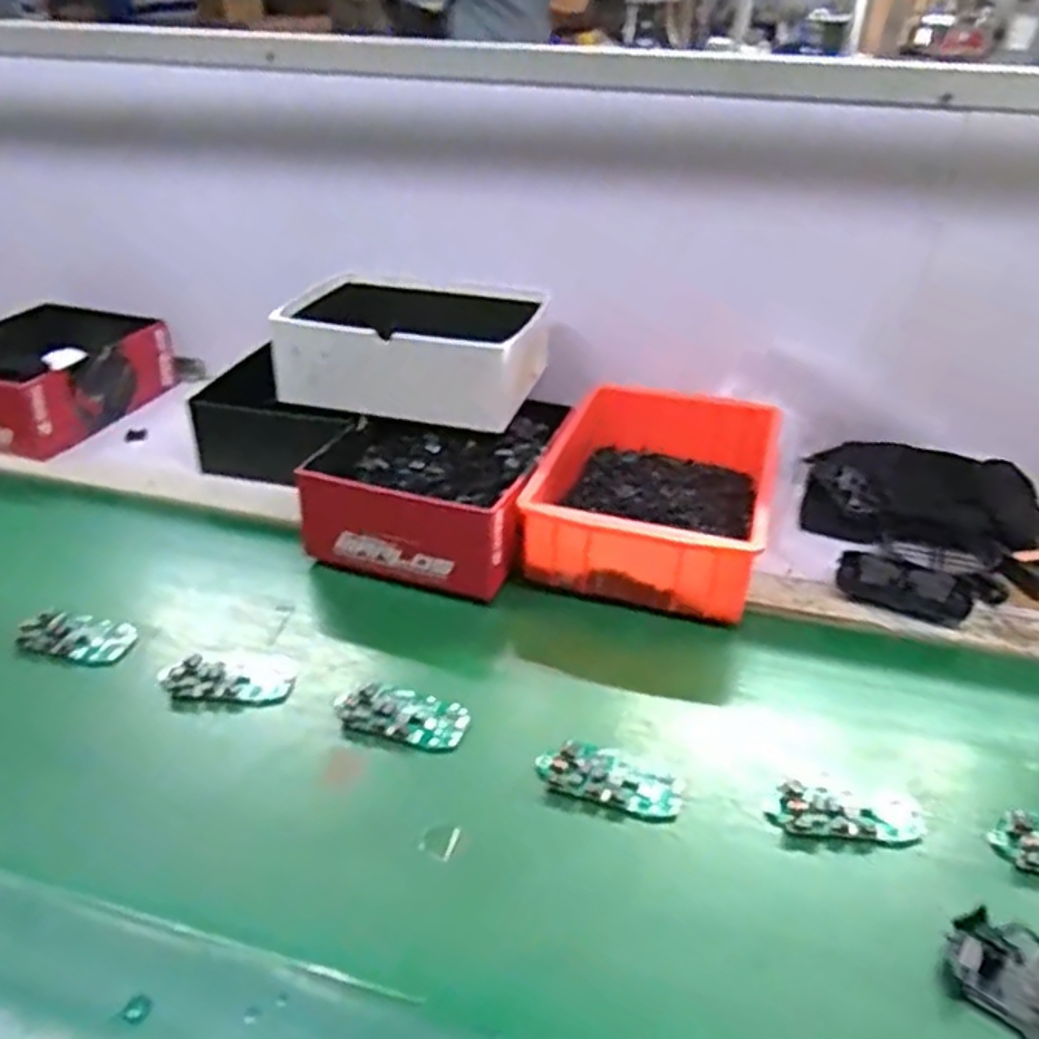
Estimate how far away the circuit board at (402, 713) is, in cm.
64.0
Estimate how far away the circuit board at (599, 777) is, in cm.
59.1
